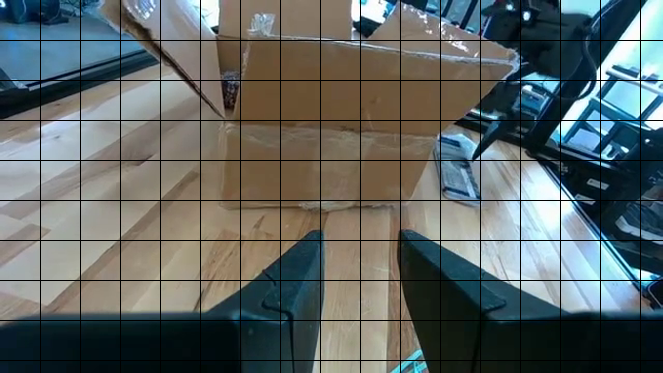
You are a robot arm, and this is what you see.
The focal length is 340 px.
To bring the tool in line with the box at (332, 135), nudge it left.
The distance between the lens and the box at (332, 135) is 0.30 m.
